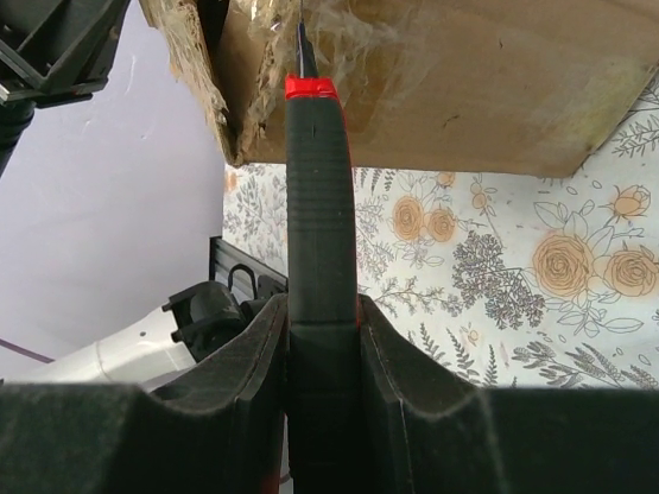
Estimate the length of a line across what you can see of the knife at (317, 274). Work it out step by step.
True size ≈ 1.6 cm
Edge pixels: (288, 275), (355, 273)
Size in the image = √((355 − 288)² + (275 − 273)²) = 67 px
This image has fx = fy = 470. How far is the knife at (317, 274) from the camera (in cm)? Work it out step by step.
Distance = focal length × true size ÷ size in the image = 470 × 1.6 ÷ 67 = 11.2 cm
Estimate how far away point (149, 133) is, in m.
0.754
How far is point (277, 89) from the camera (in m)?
0.153
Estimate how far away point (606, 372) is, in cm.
27.3
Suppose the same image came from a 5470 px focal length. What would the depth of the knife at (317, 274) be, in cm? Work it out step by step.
Distance = focal length × true size ÷ size in the image = 5470 × 1.6 ÷ 67 = 130.6 cm
